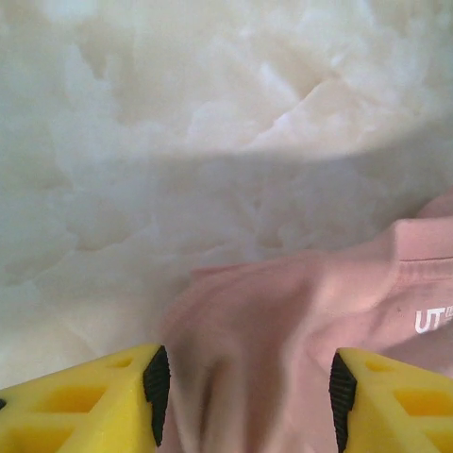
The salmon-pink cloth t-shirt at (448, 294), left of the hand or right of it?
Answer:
Right.
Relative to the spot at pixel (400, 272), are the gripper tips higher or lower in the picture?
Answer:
Lower.
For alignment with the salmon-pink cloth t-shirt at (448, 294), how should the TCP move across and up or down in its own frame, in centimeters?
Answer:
8.7 cm right / 2.4 cm down.
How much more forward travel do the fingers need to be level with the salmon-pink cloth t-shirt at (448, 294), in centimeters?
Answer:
About 6.4 cm.
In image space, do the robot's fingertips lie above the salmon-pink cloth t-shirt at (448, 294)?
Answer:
No.
